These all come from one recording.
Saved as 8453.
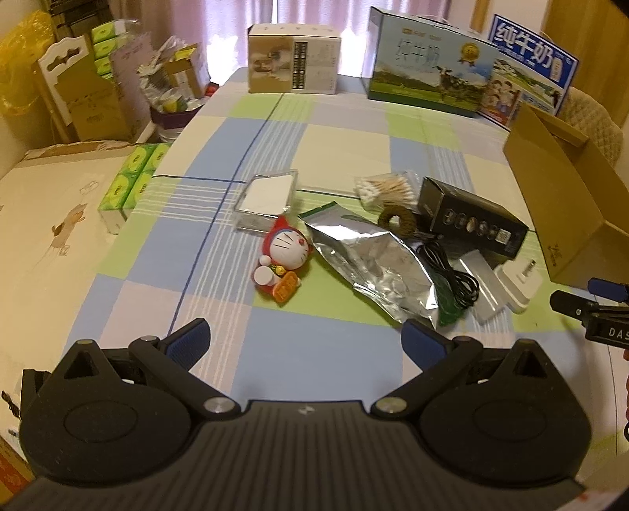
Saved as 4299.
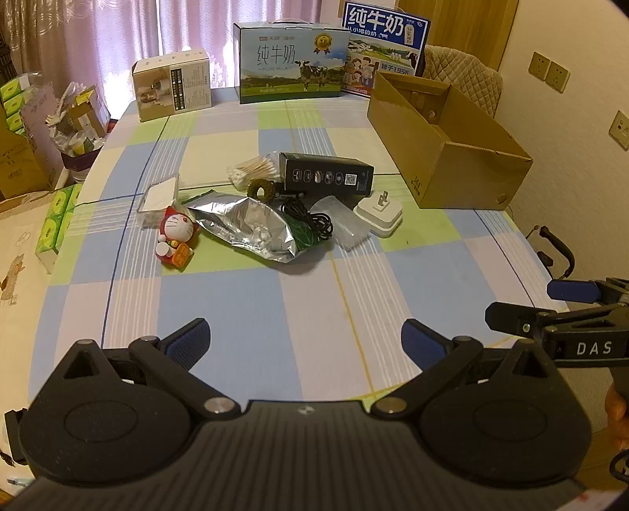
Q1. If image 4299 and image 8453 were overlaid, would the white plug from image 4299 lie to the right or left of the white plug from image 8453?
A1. Left.

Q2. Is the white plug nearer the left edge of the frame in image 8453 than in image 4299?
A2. No.

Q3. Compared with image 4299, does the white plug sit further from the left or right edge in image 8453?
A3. Left.

